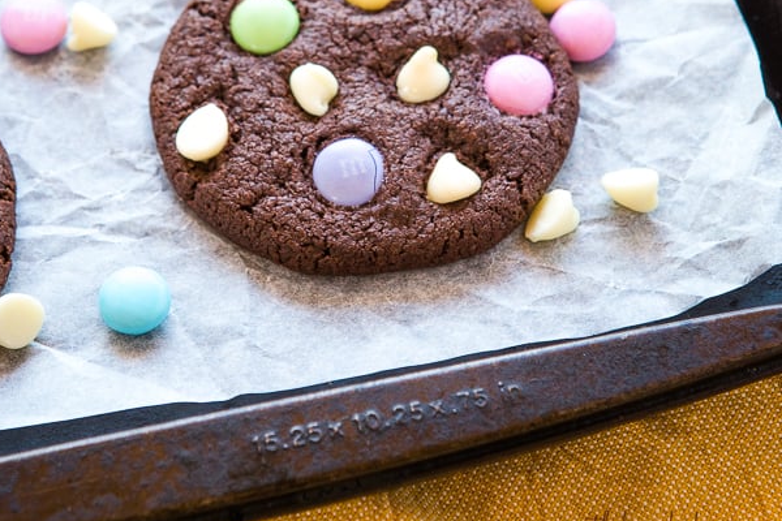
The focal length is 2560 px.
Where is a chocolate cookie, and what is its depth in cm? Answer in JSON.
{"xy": [359, 106], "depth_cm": 47.4}
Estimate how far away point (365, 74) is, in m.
0.479
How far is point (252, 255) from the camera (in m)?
0.465
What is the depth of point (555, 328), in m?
0.453
